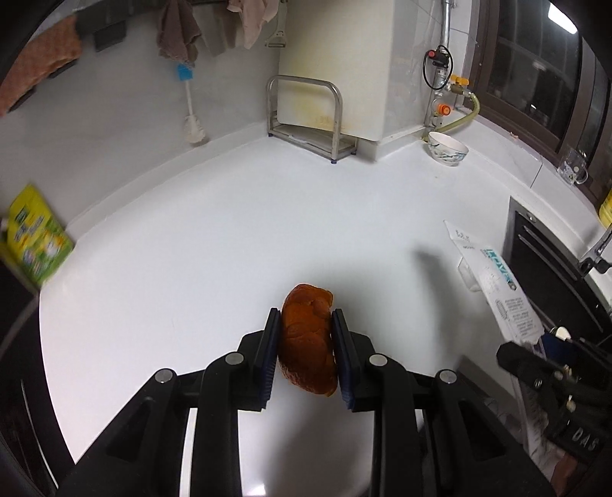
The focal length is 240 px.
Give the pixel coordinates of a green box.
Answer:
[34, 237]

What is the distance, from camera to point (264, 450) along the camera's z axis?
15.6 cm

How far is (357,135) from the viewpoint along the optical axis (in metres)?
0.384

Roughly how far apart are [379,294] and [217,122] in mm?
474

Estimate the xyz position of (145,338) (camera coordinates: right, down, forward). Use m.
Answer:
(-0.187, 0.096, 0.214)

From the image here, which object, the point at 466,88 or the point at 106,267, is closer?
the point at 106,267

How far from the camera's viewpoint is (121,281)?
25.9 centimetres

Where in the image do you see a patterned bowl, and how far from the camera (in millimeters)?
(448, 148), 447 millimeters

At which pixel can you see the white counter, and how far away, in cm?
(230, 237), 31.6 cm

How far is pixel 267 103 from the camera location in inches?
18.65

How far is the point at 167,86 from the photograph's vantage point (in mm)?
297

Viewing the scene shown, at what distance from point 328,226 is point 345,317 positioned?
141 millimetres

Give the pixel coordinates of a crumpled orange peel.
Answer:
[307,337]

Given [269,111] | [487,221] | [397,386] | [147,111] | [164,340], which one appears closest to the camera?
[397,386]

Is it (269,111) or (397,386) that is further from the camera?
(269,111)

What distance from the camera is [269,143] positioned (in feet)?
1.693

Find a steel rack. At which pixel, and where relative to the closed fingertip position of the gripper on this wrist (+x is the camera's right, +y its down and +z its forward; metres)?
(337, 121), offset (0.059, -0.285, 0.250)

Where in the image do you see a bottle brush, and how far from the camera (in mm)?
(191, 115), 370 mm

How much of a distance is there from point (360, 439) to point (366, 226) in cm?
28.0

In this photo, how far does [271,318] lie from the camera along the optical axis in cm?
11.1

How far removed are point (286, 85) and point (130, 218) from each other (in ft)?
1.406

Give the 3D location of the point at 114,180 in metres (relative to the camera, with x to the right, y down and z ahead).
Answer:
(-0.380, -0.150, 0.332)

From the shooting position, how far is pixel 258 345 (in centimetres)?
9.3
